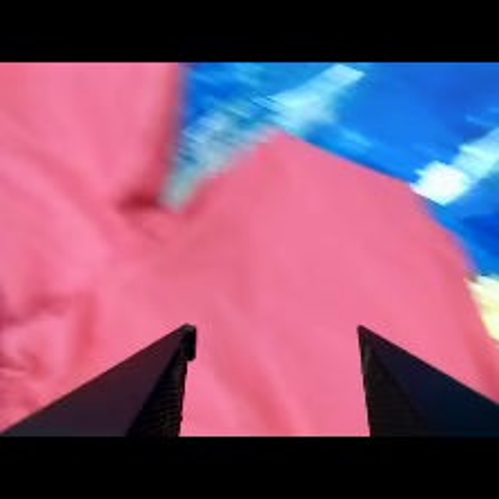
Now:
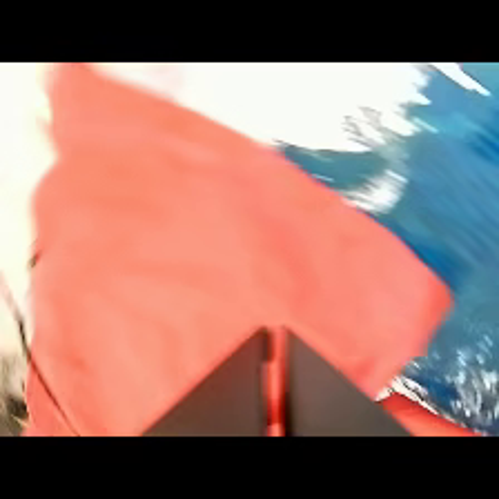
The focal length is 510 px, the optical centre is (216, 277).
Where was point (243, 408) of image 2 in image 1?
on the gripper
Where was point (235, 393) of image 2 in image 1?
on the gripper
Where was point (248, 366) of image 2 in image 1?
on the gripper
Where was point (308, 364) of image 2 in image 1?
on the gripper
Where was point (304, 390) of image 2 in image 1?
on the gripper
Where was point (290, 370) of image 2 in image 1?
on the gripper
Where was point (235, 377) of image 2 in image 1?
on the gripper
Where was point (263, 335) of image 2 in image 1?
on the gripper
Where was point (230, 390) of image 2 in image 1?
on the gripper
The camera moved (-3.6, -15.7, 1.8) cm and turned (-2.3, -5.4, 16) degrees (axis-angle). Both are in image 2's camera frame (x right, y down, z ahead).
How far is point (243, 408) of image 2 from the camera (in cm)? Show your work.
Same point in image 1: it moves with the camera, so can't triangulate
Depth ≈ 11.0 cm
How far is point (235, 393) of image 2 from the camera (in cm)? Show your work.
Same point in image 1: it moves with the camera, so can't triangulate
Depth ≈ 11.7 cm
